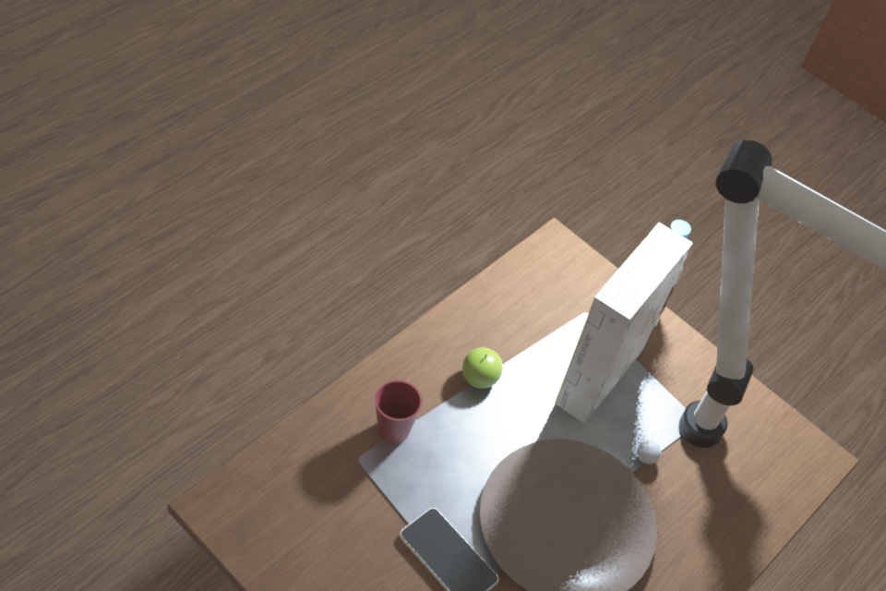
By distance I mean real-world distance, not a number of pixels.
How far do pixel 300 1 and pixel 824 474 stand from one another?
2092 mm

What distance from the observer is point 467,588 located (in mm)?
1538

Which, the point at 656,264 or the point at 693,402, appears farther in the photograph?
the point at 693,402

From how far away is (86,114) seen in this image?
282.2 cm

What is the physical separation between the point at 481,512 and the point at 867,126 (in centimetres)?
208.2

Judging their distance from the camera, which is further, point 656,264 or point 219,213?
point 219,213

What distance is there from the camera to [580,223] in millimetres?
2799

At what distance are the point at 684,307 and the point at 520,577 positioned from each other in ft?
4.189

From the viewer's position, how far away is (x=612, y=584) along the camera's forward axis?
61.45 inches

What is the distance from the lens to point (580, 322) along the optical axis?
1.847 m

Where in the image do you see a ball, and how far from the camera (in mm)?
(649,452), 1674 mm

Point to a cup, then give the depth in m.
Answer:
(397, 406), 1.676 m

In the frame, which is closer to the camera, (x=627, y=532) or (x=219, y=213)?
(x=627, y=532)

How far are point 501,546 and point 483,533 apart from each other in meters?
0.032

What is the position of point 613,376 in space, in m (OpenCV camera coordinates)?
(0.261, 0.124, 1.698)

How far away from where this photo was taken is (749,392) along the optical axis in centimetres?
180.6

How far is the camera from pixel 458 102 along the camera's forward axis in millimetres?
3010

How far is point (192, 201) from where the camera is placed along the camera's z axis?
2691 millimetres

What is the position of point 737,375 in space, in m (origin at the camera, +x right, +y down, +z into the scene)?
(0.424, 0.115, 1.595)
